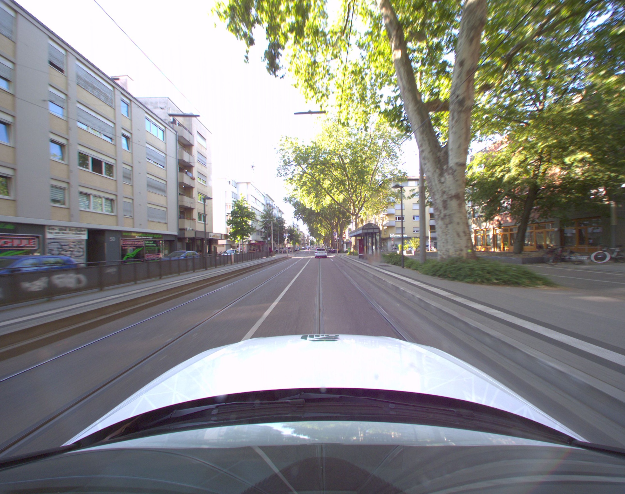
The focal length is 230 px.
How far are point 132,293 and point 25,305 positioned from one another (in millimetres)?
2157

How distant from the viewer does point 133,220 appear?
20.4 m

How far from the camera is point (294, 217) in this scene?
193 feet

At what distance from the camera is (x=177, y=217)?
26468mm

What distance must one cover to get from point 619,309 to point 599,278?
6192 millimetres

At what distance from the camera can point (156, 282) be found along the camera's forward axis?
926cm

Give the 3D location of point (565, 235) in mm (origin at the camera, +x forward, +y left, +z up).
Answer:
(21221, -22531, 933)

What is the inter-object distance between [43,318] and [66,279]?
124 inches

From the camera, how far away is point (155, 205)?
23.3 meters

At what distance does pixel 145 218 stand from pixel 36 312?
65.7 feet

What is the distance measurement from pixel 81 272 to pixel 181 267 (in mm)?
5152

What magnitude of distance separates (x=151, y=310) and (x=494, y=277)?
996 cm

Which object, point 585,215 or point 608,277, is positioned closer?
point 608,277

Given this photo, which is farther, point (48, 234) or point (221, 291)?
point (48, 234)

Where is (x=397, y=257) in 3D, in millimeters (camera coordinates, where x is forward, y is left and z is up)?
(16798, -5815, -872)

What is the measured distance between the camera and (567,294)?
5.80 meters

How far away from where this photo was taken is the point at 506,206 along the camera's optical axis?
65.2ft

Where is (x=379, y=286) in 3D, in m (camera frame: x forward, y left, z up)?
(8.16, -2.18, -1.41)

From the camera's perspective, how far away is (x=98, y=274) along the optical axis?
25.1 feet

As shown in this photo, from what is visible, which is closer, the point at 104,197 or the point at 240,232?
the point at 104,197

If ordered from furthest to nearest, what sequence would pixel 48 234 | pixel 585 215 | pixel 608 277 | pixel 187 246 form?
pixel 187 246
pixel 585 215
pixel 48 234
pixel 608 277

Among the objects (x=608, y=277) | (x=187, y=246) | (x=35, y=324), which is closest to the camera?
(x=35, y=324)

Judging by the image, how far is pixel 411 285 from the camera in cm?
688
